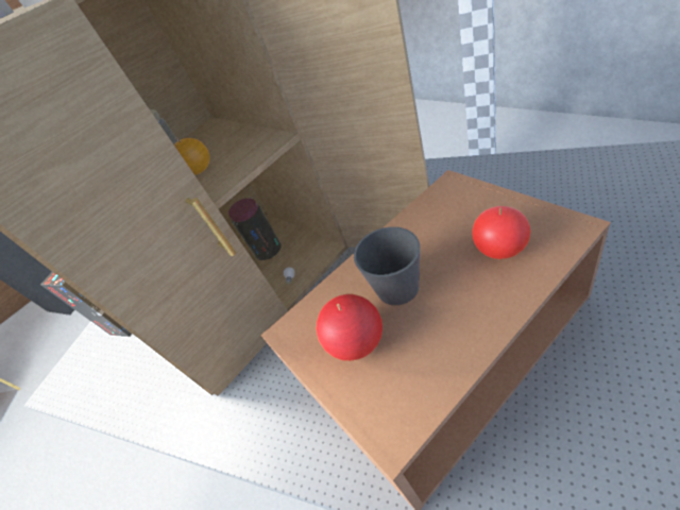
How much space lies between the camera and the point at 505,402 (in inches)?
22.16

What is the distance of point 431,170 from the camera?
0.98 meters

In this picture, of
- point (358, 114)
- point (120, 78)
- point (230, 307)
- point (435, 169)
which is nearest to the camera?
point (120, 78)

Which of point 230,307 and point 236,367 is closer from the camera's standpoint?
point 230,307

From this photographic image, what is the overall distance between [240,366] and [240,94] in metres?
0.51

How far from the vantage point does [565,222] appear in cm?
54.1

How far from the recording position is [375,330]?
1.498ft

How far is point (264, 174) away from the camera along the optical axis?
0.89m

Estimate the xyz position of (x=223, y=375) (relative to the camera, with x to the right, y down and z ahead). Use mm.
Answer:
(-214, 222, 708)

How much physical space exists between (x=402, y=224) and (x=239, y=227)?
1.255ft

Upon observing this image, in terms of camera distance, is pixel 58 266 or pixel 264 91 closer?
pixel 58 266

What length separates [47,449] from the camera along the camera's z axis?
190.7cm

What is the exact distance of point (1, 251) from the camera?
2.23m

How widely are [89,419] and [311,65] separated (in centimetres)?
79.1

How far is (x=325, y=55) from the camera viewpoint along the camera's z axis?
55.7cm

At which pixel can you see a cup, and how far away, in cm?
[389, 259], 55.4 cm

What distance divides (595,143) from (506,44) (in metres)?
0.84

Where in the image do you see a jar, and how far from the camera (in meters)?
(254, 228), 0.846 meters

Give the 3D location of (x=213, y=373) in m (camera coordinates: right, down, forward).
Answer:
(-0.227, 0.212, 0.687)
